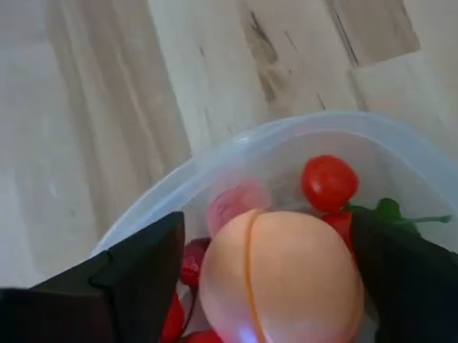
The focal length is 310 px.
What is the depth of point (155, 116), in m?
0.162
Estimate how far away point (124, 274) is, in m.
0.063
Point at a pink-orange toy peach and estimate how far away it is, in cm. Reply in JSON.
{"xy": [281, 285], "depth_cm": 8.6}
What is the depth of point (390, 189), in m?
0.154
